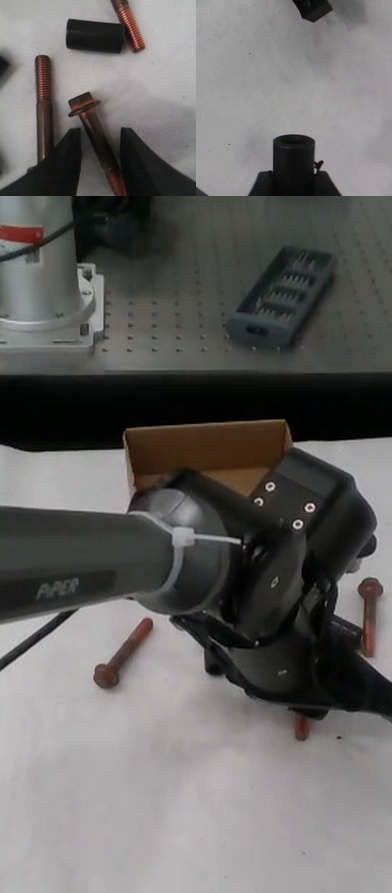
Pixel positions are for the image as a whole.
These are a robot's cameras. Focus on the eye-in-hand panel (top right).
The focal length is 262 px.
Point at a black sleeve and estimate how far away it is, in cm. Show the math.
Pixel: (292, 154)
Edges: (272, 179), (313, 179)
Apparent size = 313 - 272 = 41 px
Actual size: about 1.7 cm
Distance from the camera = focal length * actual size / apparent size = 262 * 1.7 / 41 = 10.9 cm
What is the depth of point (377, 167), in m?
0.284
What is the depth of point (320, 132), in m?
0.293
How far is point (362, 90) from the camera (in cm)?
28.9
